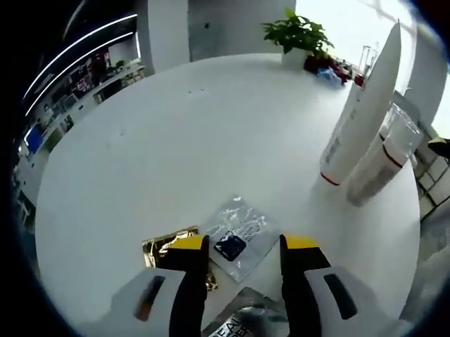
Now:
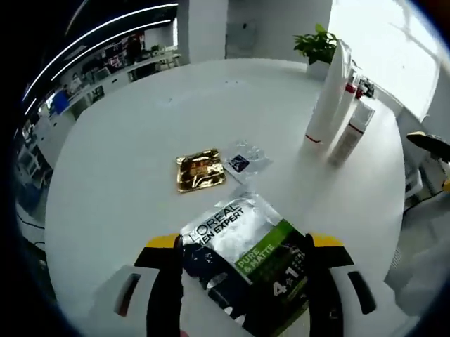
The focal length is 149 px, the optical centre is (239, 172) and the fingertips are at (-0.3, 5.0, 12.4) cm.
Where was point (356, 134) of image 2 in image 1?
[394, 168]
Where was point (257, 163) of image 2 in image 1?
[258, 242]
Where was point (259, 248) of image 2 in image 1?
out of view
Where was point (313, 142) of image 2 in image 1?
[332, 184]
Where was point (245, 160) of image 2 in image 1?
[239, 240]
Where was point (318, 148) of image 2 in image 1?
[338, 187]
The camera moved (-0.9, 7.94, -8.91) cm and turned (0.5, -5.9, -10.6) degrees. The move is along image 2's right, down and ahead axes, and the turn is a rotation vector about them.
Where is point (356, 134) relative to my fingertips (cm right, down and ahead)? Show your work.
In image 1: (394, 168)
Lens distortion: too large to triangulate
Depth: about 15.6 cm
Right of the camera: about 16.5 cm
Down from the camera: about -5.4 cm
Offset = (right, down, depth) - fingertips = (16.5, -5.4, 15.6) - (-0.3, 5.0, 12.4) = (16.8, -10.4, 3.2) cm
Would closing now pinch that exact spot? no
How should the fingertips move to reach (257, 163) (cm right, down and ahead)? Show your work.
In image 1: (258, 242)
Lens distortion: small
With the camera's turn undone = (258, 242) rotated by (-0.5, 5.9, 10.6) degrees = (260, 248)
Shift in y = 248 - 163 = 85 px
Pixels from centre = 248 - 172 = 76 px
Depth = (focal length * move down - pixels from centre * move ahead) / shift = (149 * 7.94 - 76 * (-8.91)) / 85 = (1183.06 - (-677.16)) / 85 = 1860.22 / 85 = 21.9 cm
Right of the camera = (x - centre x) * depth / focal length = (257 - 239) * 21.9 / 149 = 2.6 cm
Down from the camera = (y - centre y) * depth / focal length = (163 - 172) * 21.9 / 149 = -1.3 cm
Offset = (right, down, depth) - fingertips = (2.6, -1.3, 21.9) - (-0.3, 5.0, 12.4) = (2.9, -6.3, 9.5) cm
Would closing now pinch that exact spot? no
